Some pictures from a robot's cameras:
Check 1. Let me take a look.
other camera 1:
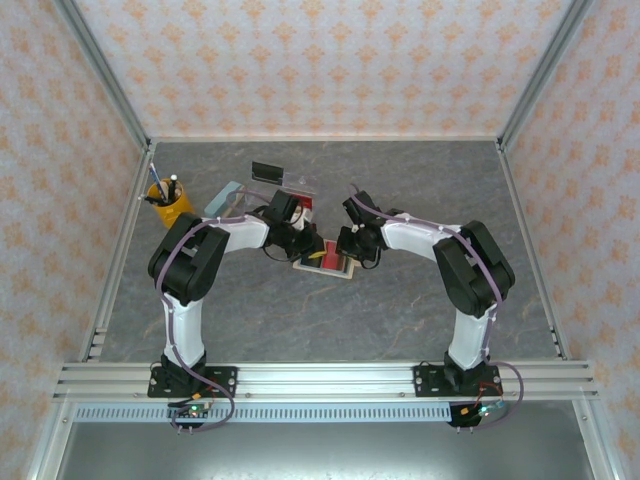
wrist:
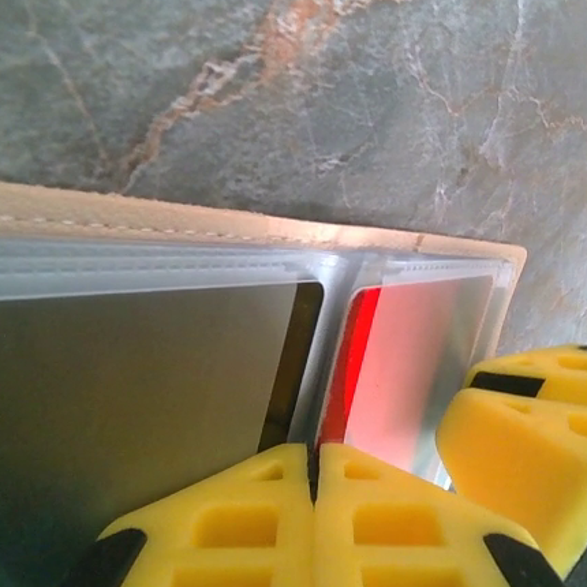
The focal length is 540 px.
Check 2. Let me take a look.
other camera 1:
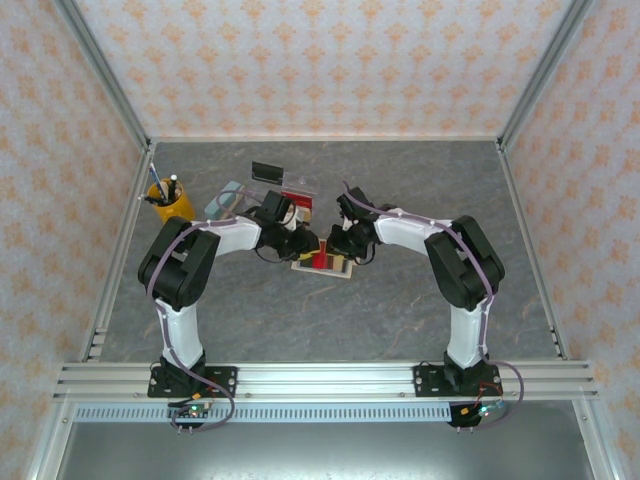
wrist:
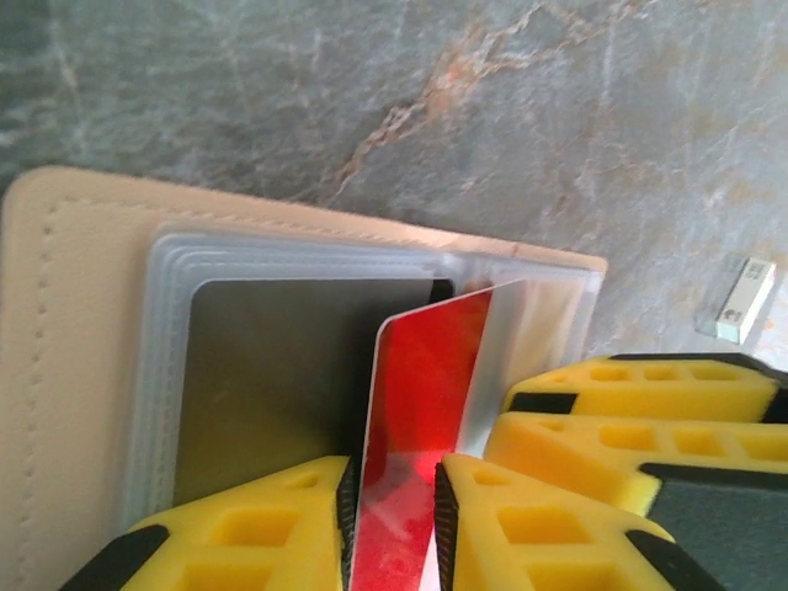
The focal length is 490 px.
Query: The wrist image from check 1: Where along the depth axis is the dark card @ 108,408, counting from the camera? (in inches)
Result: 2.6
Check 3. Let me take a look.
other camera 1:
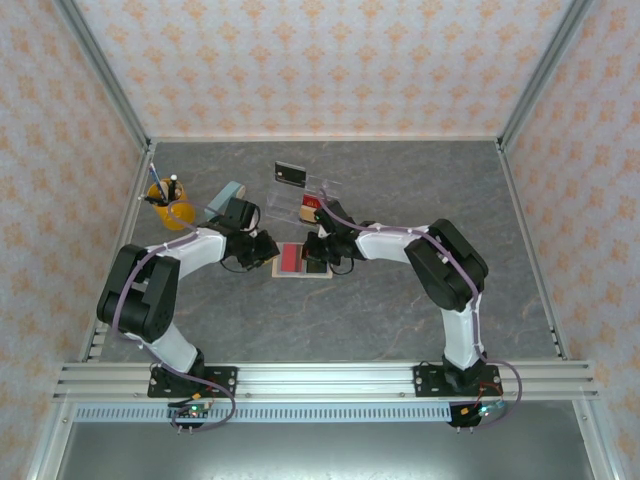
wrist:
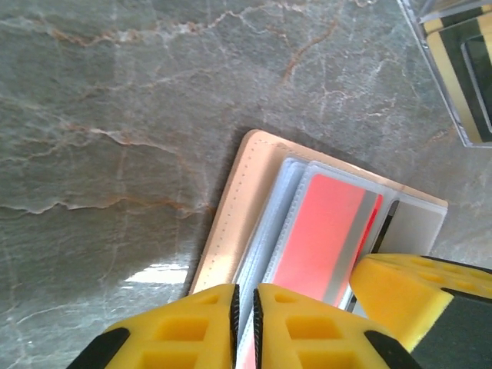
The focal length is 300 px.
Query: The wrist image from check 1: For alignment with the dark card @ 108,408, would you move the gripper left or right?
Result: left
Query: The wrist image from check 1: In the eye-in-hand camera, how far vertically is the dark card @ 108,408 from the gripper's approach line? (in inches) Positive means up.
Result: 1.1
